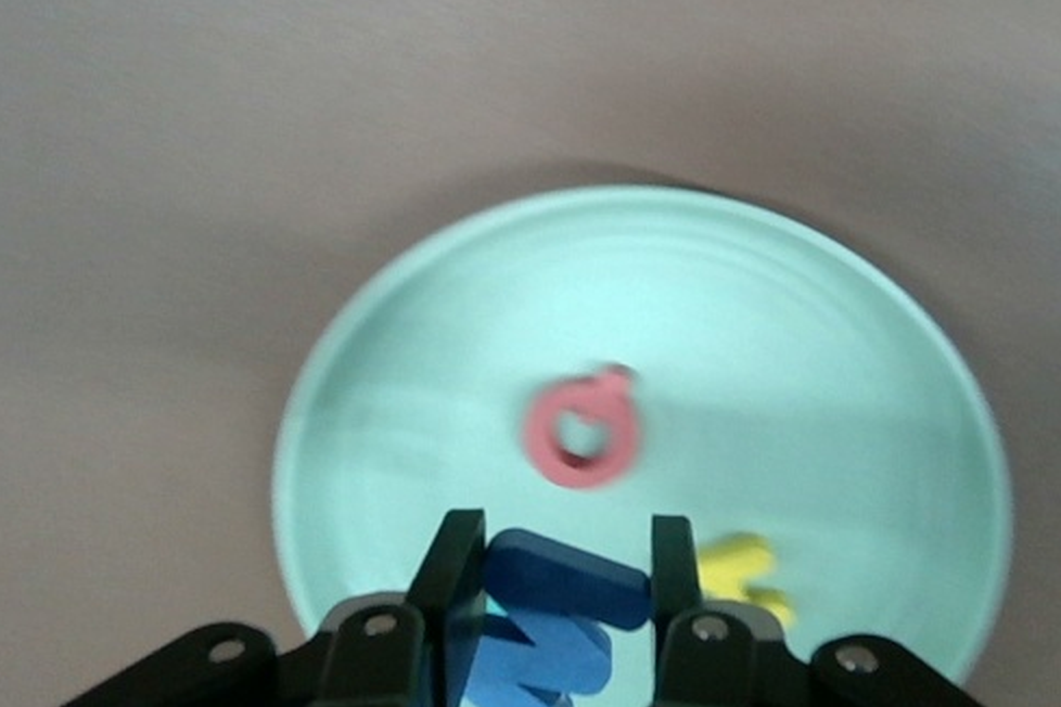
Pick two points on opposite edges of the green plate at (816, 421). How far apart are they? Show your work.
Real size ~ 18.7 cm
Opposite edges: (291, 394), (1001, 447)
Size in pixels = sqrt((1001 - 291)**2 + (447 - 394)**2) = 712 px
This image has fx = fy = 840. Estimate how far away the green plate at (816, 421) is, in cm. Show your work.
Depth = focal length * real size / size in pixels = 840 * 18.7 / 712 = 22.1 cm
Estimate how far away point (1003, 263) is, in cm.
23.3
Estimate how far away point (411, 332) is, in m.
0.234
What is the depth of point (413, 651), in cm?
11.1
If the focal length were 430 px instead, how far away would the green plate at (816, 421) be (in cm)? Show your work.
Depth = focal length * real size / size in pixels = 430 * 18.7 / 712 = 11.3 cm
